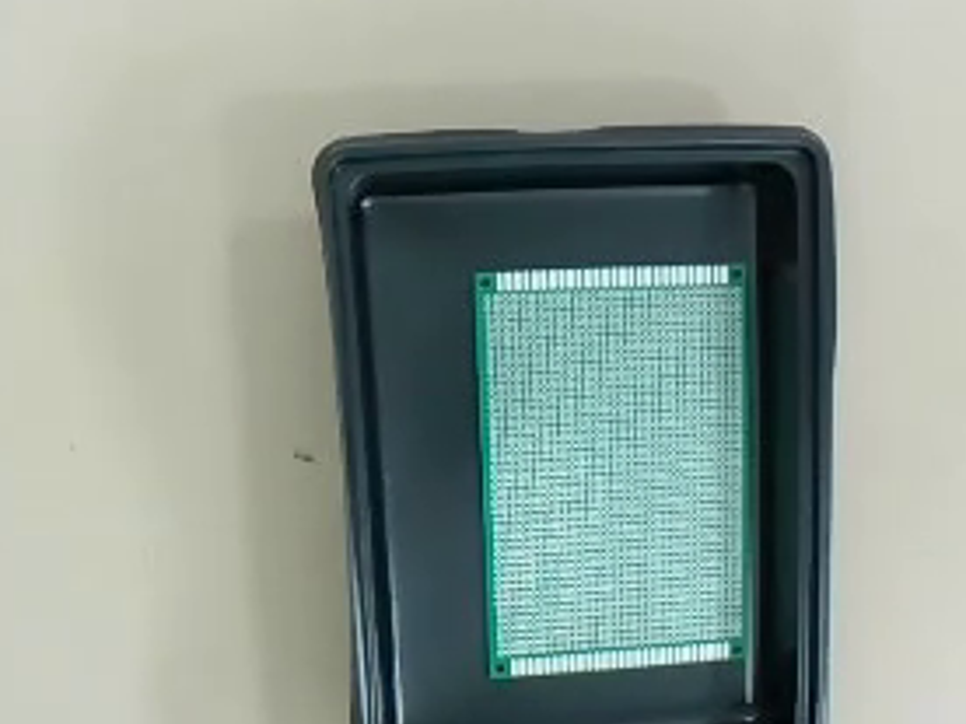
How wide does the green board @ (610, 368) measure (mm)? 78
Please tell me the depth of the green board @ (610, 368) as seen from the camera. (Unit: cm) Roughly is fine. 35
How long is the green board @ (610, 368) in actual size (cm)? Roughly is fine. 12
